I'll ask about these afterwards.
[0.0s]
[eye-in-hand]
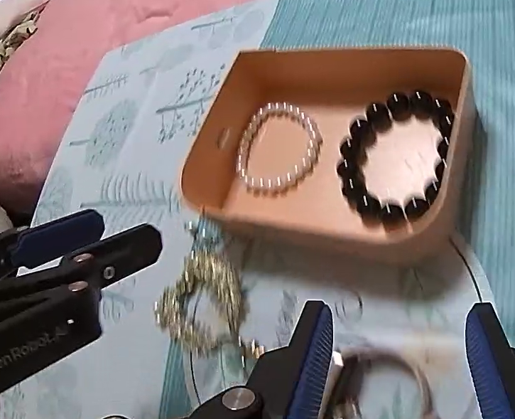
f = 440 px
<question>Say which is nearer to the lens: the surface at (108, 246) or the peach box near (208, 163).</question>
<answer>The surface at (108, 246).</answer>
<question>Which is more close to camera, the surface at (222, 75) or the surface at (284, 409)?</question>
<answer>The surface at (284, 409).</answer>
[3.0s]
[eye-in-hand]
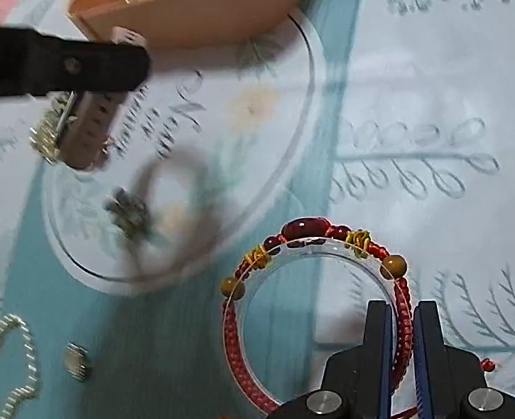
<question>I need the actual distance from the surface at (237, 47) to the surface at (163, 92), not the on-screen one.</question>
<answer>5 centimetres.</answer>
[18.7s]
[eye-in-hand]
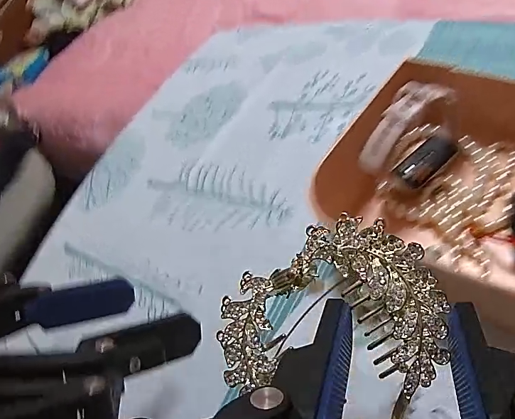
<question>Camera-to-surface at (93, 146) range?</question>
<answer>92 centimetres.</answer>
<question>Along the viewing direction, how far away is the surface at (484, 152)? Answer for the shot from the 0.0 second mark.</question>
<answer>24 centimetres.</answer>
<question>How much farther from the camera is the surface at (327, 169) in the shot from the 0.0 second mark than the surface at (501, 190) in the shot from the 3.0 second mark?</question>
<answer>14 centimetres.</answer>
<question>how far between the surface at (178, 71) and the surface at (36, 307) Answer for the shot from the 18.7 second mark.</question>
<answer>39 centimetres.</answer>
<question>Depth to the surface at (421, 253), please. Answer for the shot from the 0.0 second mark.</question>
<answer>22 centimetres.</answer>
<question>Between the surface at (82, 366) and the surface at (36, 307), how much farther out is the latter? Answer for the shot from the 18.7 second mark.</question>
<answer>5 centimetres.</answer>
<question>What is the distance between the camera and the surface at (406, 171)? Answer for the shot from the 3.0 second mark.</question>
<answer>17 centimetres.</answer>
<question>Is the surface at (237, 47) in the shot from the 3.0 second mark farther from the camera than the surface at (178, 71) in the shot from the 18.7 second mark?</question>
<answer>No.</answer>
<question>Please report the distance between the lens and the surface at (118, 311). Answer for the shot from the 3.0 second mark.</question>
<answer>21 centimetres.</answer>
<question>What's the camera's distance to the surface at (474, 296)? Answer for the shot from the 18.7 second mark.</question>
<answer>17 centimetres.</answer>
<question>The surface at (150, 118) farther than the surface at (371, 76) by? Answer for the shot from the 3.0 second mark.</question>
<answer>5 centimetres.</answer>
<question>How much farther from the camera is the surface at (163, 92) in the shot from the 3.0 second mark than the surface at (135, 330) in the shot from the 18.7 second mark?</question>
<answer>10 centimetres.</answer>
